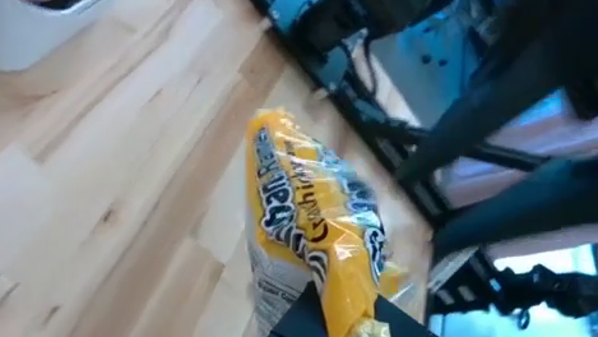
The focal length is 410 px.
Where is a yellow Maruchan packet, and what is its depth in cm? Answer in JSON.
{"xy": [316, 238], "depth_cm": 9.8}
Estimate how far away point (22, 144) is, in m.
0.264
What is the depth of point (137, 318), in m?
0.293
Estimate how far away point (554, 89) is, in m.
0.123
